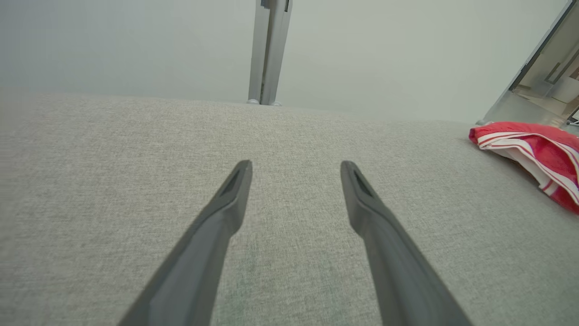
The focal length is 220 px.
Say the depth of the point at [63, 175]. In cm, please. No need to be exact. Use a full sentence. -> The range from the camera to the point at [63, 175] is 15 cm.
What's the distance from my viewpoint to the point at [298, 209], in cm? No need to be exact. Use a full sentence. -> The z-distance from the camera to the point at [298, 209] is 17 cm.
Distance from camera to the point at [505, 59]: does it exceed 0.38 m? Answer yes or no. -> Yes
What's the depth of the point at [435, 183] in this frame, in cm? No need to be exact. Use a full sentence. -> The point at [435, 183] lies at roughly 24 cm from the camera.
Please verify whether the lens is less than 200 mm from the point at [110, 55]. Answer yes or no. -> No
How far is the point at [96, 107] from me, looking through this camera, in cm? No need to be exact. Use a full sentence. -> From the lens, the point at [96, 107] is about 24 cm away.
